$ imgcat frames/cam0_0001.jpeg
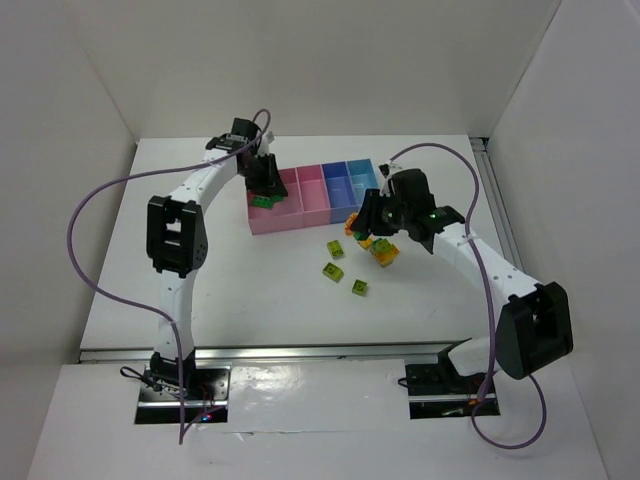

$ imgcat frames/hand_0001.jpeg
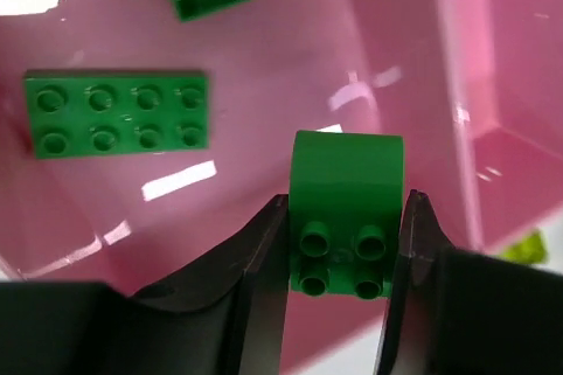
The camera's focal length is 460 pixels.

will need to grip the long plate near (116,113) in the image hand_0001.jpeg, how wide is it Roughly 3.2 centimetres.
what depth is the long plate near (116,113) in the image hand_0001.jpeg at Roughly 17.2 centimetres.
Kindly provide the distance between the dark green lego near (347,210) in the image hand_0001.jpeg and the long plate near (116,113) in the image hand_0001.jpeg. Roughly 10.1 centimetres.
